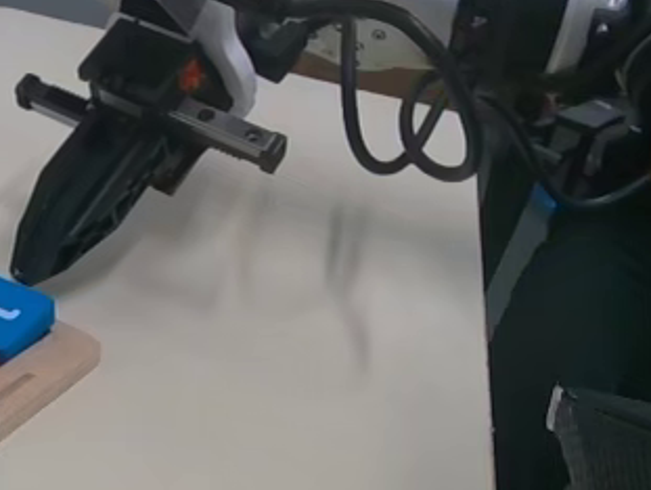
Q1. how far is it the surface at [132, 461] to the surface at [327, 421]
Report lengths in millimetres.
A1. 67 millimetres.

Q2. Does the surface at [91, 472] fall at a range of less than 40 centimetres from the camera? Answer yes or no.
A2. Yes.

